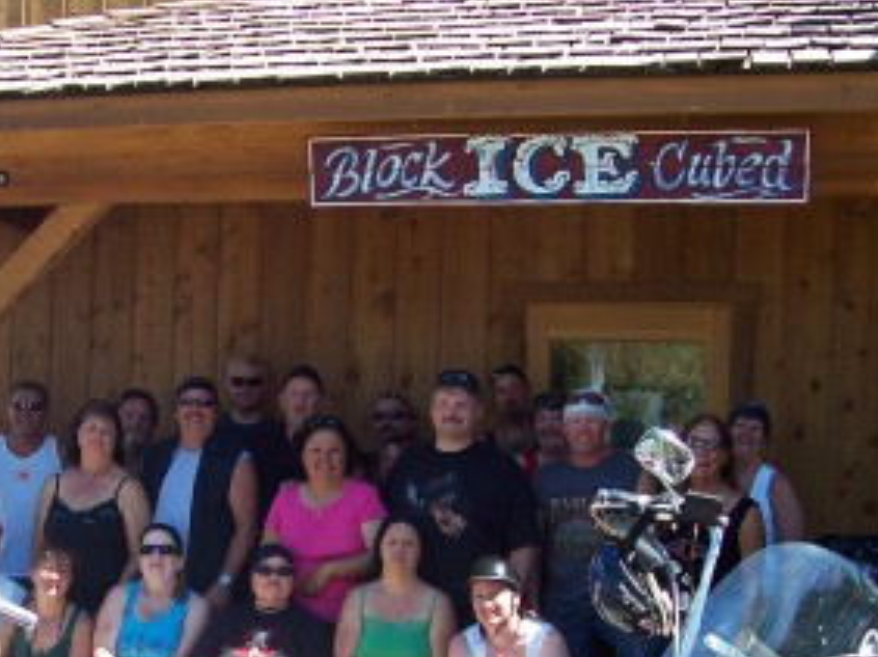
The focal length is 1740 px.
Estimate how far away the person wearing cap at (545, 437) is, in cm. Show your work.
Edge pixels: (551, 392), (547, 464)
Actual size ≈ 30.7 cm
Apparent size = √((551 - 547)² + (464 - 392)²) = 72 px
Depth = focal length × actual size / apparent size = 1740 × 30.7 / 72 = 741.9 cm
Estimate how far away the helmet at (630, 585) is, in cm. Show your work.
Edge pixels: (632, 551), (632, 634)
Actual size ≈ 17.5 cm
Apparent size = 634 - 551 = 83 px
Depth = focal length × actual size / apparent size = 1740 × 17.5 / 83 = 366.9 cm
